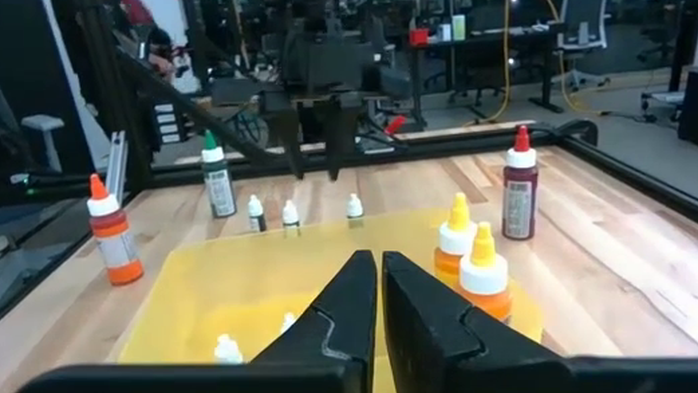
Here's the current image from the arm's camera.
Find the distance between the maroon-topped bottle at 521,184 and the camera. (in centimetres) 44.6 centimetres
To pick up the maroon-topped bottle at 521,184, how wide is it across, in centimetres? 3.3 centimetres
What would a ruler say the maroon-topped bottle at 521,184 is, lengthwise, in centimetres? 12.0 centimetres
